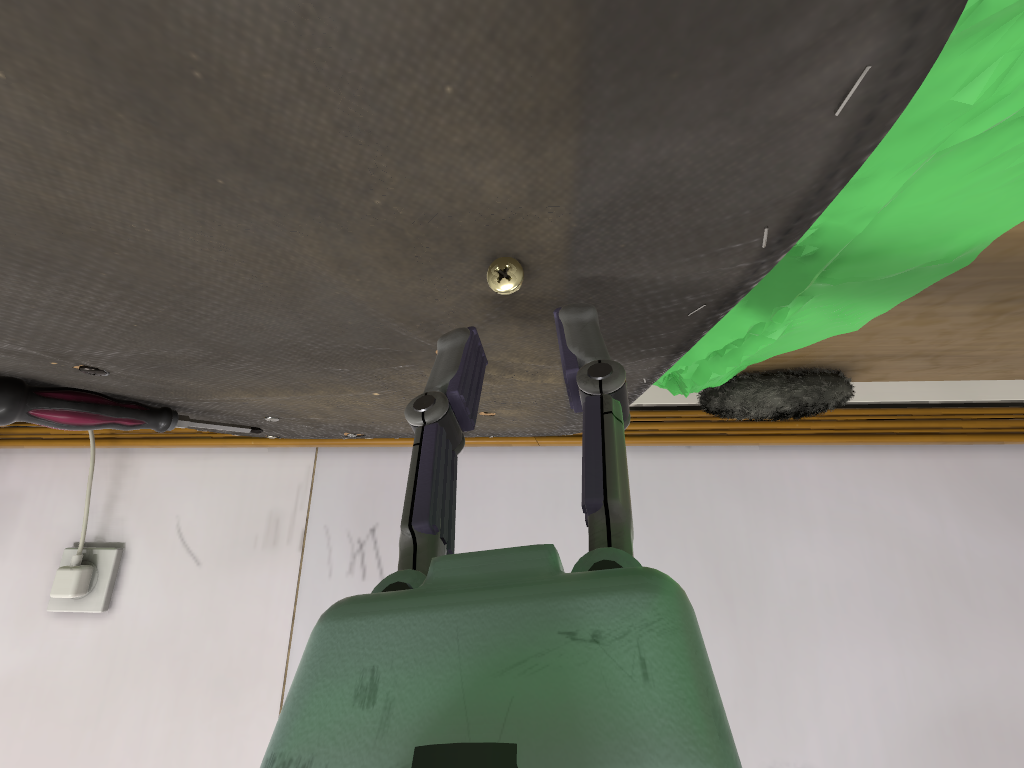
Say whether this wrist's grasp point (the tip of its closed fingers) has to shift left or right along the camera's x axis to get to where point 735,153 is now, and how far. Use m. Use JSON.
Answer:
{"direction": "right", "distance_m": 0.052}

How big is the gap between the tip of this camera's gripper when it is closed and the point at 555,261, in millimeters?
42

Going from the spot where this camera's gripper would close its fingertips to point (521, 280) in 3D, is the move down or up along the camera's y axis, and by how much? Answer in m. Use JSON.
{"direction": "up", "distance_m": 0.029}

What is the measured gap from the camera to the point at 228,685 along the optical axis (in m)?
0.555

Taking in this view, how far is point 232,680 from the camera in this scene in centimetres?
55.6

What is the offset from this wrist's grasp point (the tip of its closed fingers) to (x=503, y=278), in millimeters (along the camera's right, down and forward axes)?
(-5, -29, 12)

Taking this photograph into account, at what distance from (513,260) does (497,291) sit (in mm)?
12

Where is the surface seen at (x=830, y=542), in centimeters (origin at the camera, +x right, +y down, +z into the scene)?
(42.1, 21.0, 55.3)

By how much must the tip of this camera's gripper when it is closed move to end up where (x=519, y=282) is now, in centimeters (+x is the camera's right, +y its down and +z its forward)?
(0.1, -2.8, 1.2)

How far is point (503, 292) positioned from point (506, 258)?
0.038 feet

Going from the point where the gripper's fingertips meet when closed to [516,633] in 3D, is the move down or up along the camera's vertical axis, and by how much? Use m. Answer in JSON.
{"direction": "down", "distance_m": 0.037}

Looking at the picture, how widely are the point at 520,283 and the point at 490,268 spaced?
12 mm

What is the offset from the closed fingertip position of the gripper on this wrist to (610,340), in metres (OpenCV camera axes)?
(0.048, -0.016, 0.083)

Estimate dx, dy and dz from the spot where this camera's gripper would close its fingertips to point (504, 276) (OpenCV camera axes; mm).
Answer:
(-5, -31, 15)

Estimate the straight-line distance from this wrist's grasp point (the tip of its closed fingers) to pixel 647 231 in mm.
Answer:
57

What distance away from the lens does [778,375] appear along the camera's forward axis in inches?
17.98

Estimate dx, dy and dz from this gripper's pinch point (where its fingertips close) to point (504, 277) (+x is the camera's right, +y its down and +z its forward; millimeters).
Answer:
(-5, -30, 12)

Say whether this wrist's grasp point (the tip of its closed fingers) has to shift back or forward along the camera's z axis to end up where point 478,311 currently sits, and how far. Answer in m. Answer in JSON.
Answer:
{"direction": "forward", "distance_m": 0.050}

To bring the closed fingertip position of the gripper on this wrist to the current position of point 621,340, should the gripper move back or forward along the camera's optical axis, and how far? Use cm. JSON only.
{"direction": "forward", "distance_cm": 8.4}

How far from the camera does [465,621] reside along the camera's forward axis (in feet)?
0.178
